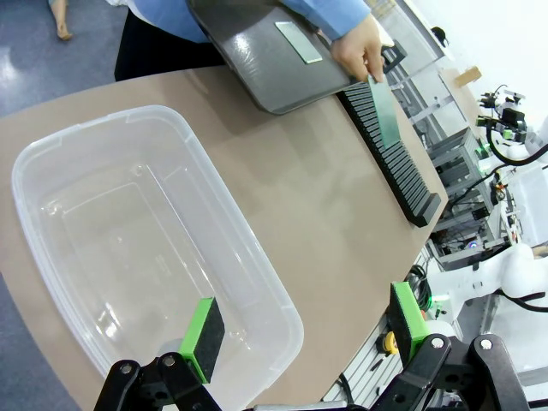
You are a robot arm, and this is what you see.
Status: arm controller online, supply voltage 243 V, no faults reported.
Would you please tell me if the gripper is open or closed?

The gripper is open.

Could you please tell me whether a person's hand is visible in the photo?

Yes, it is.

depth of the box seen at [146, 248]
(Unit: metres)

~0.37 m

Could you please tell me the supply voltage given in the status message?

The supply voltage is 243 V.

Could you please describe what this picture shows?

A robot gripper with green and black fingertips is over a table holding a clear plastic bin, while a person in a blue sleeve holds a dark tray and handles a thin greenish plate at a black slotted rack.

